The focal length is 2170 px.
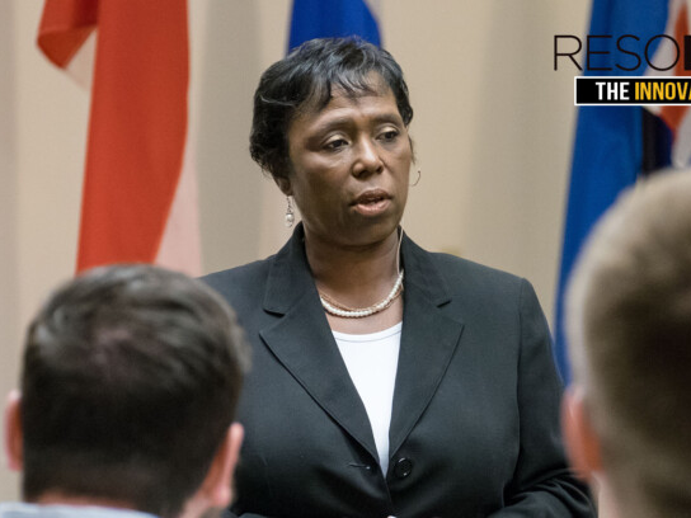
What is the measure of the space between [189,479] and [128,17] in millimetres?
4151

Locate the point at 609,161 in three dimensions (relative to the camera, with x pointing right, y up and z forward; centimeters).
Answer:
(78, 29, 643)

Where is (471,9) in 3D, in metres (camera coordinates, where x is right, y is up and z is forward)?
(0.41, 0.82, 7.11)

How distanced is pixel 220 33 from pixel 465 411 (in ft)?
10.2

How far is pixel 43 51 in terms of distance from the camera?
6179 millimetres

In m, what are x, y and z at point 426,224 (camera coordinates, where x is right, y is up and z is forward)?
(0.26, 0.11, 7.10)

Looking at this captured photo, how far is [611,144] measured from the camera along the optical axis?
6.45m

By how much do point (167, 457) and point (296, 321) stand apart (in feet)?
7.35

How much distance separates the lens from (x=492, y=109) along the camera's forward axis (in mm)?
7123

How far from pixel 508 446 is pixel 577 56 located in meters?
3.25

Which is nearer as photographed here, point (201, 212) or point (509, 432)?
point (509, 432)

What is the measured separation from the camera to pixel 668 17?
21.2 ft

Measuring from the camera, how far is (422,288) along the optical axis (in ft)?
14.2

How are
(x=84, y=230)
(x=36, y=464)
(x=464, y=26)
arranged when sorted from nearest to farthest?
(x=36, y=464) < (x=84, y=230) < (x=464, y=26)

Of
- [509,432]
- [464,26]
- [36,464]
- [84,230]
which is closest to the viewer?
[36,464]

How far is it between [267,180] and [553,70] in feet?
3.31

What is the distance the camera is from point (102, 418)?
77.0 inches

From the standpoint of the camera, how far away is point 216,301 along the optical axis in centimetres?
217

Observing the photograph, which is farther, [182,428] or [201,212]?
[201,212]

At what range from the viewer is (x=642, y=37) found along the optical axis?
643 centimetres

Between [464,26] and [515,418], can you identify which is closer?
[515,418]

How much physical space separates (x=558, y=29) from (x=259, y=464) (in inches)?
139

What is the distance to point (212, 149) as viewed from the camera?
6.91 m
